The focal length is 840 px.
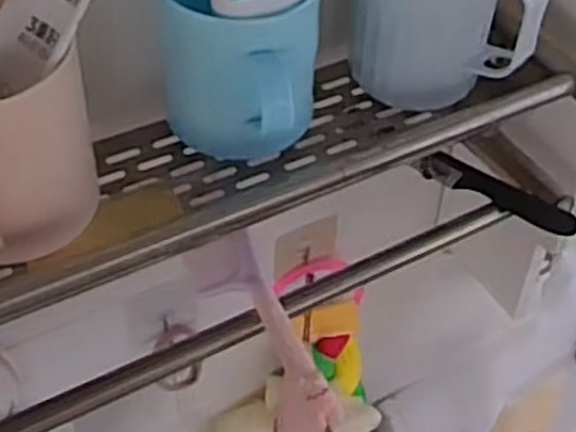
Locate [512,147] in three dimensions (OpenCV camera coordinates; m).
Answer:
(0.152, -0.046, 0.559)

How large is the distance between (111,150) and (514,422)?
593 millimetres

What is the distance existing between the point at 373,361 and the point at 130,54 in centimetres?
53.4

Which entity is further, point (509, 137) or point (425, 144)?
point (509, 137)

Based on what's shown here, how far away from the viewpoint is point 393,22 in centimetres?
45.3

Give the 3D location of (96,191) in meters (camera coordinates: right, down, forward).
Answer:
(-0.098, -0.014, 0.444)

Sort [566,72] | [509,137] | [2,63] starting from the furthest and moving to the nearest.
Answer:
[509,137], [566,72], [2,63]

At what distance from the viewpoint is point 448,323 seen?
0.93 meters

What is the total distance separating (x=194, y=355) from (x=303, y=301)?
0.07 metres

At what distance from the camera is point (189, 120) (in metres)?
0.46

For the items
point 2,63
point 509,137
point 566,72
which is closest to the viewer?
point 2,63

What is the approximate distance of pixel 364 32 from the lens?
1.542ft

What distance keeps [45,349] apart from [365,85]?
11.47 inches

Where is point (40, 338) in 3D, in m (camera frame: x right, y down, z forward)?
(-0.168, 0.082, 0.596)

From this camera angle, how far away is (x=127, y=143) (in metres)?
0.47

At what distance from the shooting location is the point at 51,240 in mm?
421

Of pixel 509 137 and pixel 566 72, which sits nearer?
pixel 566 72

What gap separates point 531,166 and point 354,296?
25.0cm

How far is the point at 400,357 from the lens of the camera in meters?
0.93

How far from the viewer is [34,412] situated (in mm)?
436

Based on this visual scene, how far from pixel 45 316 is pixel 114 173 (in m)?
0.18

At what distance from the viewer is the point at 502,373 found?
96.2 centimetres
